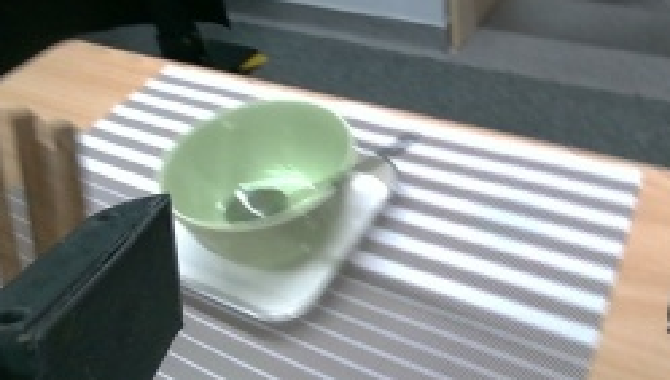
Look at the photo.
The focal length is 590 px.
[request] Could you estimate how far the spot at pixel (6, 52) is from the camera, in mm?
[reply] 1617 mm.
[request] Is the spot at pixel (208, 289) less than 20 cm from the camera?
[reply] Nope.
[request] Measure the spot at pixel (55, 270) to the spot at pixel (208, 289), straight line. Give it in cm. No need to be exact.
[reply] 30 cm.
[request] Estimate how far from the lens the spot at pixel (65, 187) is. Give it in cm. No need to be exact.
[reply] 16 cm.
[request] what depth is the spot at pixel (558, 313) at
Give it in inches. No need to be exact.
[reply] 13 in.
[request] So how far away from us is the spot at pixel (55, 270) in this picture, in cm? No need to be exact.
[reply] 7 cm.
